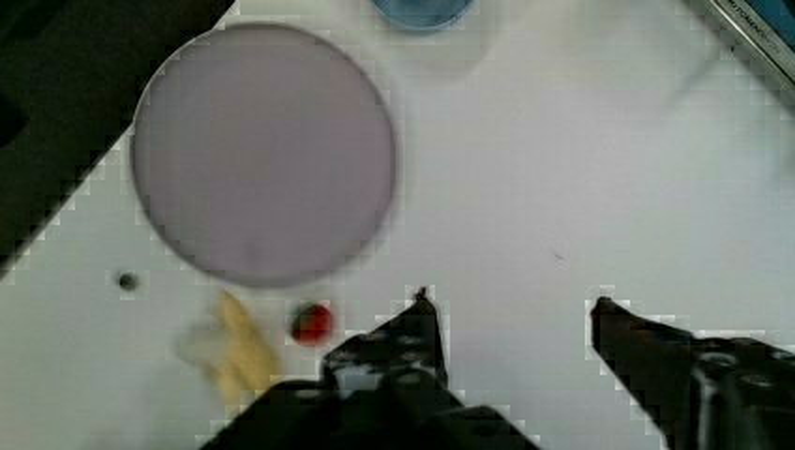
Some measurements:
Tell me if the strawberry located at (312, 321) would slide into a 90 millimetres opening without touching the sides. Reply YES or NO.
YES
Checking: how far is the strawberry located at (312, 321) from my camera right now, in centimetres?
52
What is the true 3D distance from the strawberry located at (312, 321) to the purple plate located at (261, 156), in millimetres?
157
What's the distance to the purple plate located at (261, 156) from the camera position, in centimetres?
47
